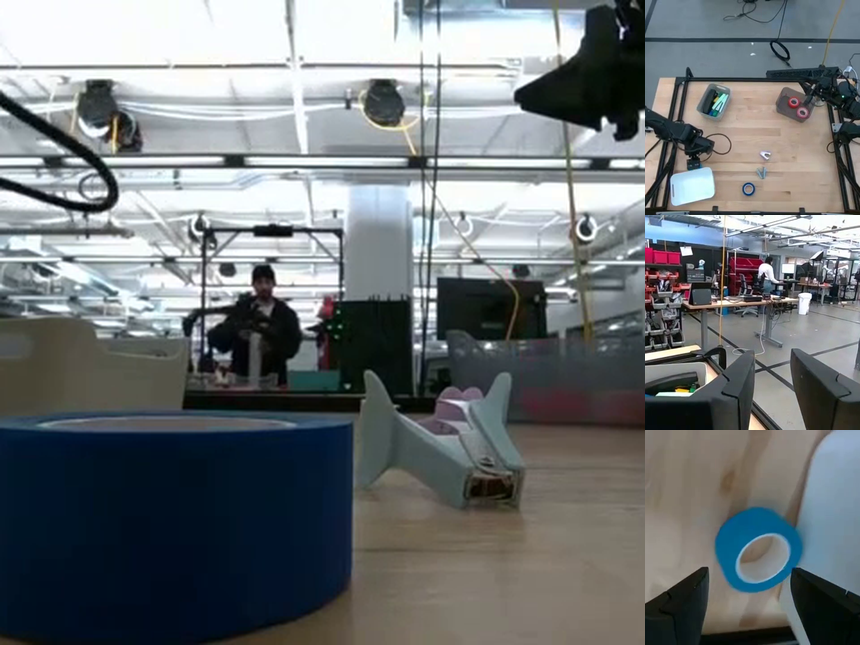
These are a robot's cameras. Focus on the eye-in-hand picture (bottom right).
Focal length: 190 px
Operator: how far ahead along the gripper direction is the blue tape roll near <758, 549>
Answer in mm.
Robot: 55 millimetres
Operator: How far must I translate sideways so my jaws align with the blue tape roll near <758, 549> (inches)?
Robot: 0.5 inches to the right
